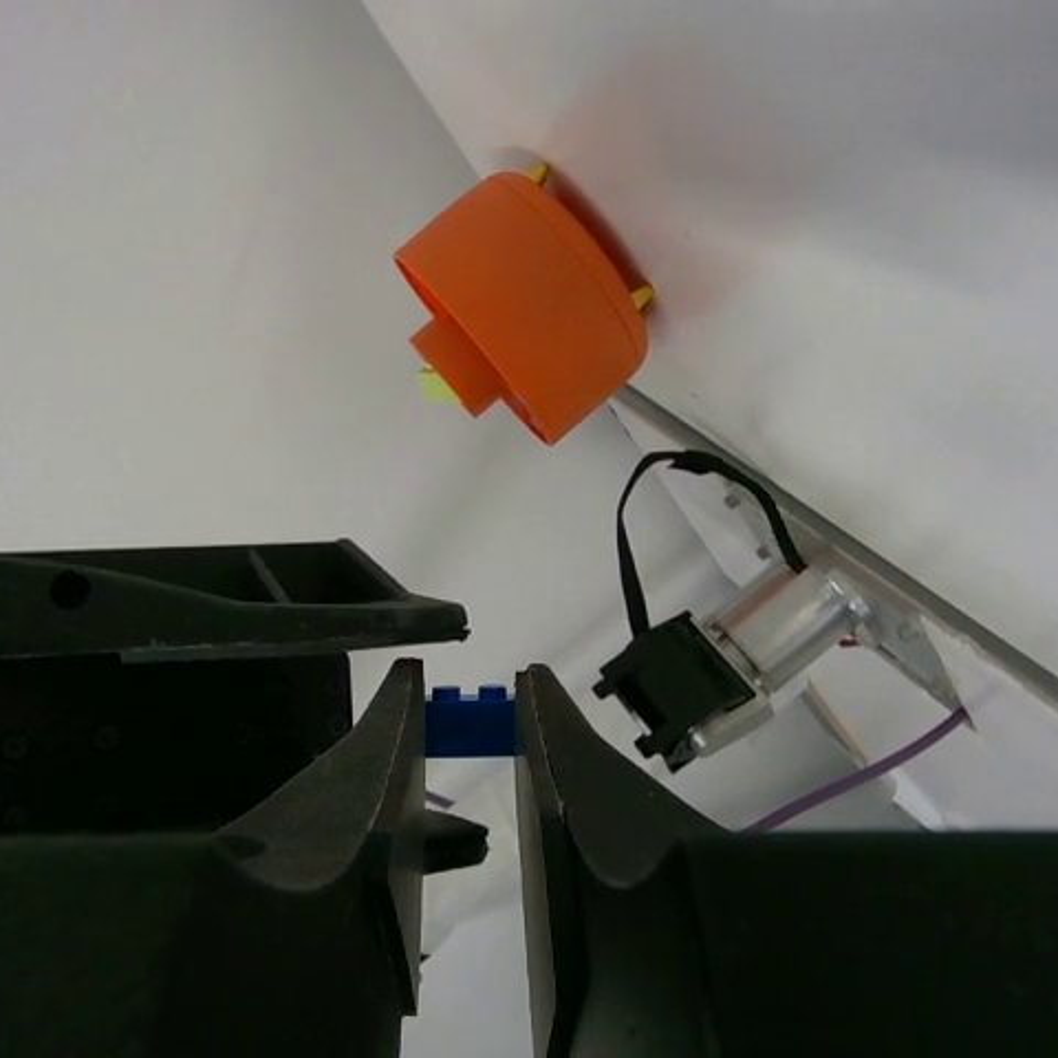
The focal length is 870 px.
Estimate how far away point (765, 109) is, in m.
0.254
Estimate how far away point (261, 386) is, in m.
0.749
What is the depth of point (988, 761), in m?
0.545
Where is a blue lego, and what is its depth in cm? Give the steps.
Location: (472, 726)
Edge pixels: (470, 697), (470, 757)
Size in the image = 757 - 697 = 60 px
True size ≈ 1.0 cm
Distance from the camera = focal length * true size / size in the image = 870 * 1.0 / 60 = 14.5 cm
